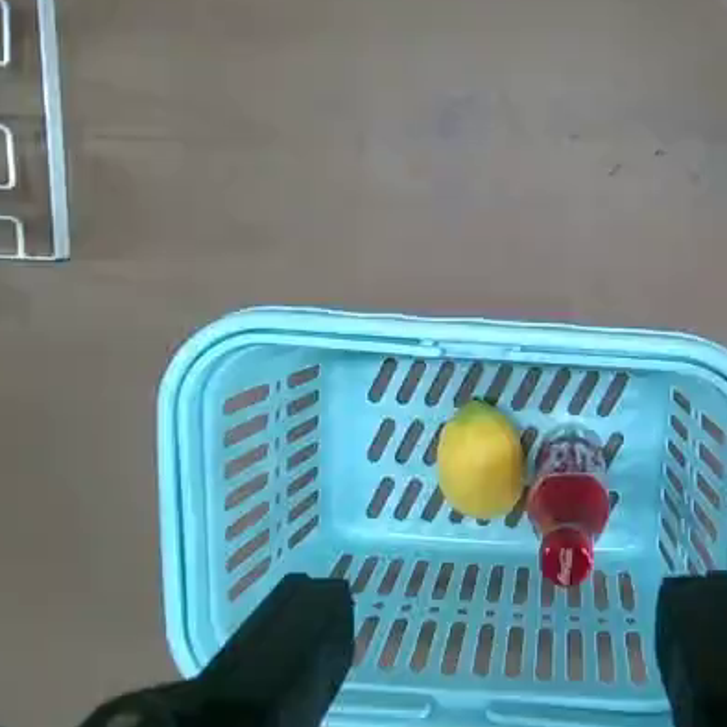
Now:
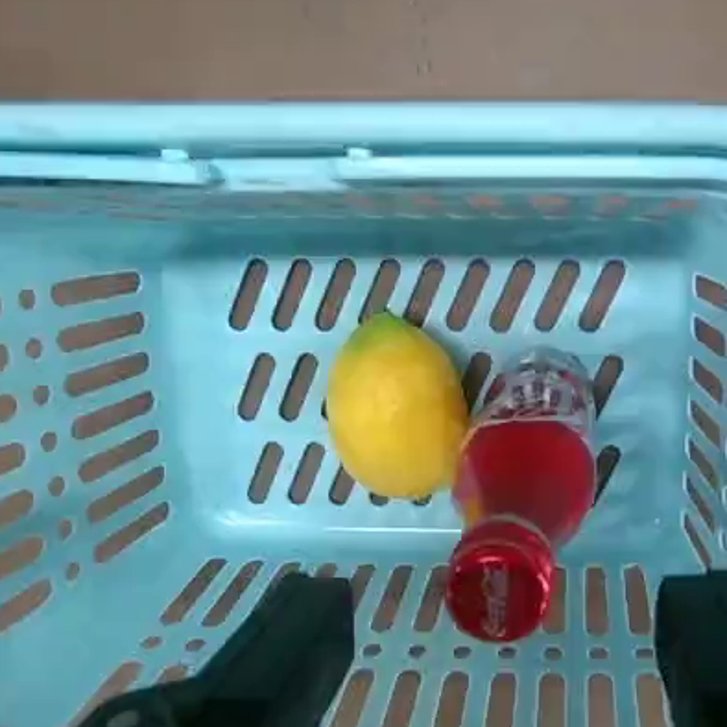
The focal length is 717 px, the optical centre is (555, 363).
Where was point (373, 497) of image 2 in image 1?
[453, 517]
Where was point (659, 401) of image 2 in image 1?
[646, 464]
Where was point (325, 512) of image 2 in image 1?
[418, 526]
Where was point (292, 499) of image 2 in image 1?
[396, 516]
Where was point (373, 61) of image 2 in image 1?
[478, 241]
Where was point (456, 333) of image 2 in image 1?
[517, 412]
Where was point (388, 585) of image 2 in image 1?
[465, 575]
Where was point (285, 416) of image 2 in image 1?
[398, 460]
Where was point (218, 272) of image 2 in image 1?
[365, 365]
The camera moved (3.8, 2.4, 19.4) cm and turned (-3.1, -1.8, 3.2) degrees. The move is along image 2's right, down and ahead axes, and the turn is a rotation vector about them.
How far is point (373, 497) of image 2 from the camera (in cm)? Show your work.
Match in image 1: (453, 517)
Lens distortion: small
Without the rotation = (453, 517) rotated by (3.1, 1.8, -3.2) degrees = (484, 481)
Parallax in x = 484 - 373 = 111 px
Pixels from centre = 484 - 555 = -71 px
Depth = (focal length * move right - pixels from centre * move ahead) / parallax = (717 * 3.8 - (-71) * 19.4) / 111 = (2724.6 - (-1377.4)) / 111 = 4102 / 111 = 37.0 cm
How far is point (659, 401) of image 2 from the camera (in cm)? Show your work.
Match in image 1: (646, 464)
Lens distortion: small
Without the rotation = (646, 464) rotated by (3.1, 1.8, -3.2) degrees = (673, 419)
Parallax in y = 419 - 401 = 18 px
Pixels from centre = 419 - 363 = 56 px
Depth = (focal length * move down - pixels from centre * move ahead) / parallax = (717 * 2.4 - 56 * 19.4) / 18 = (1720.8 - 1086.4) / 18 = 634.4 / 18 = 35.2 cm
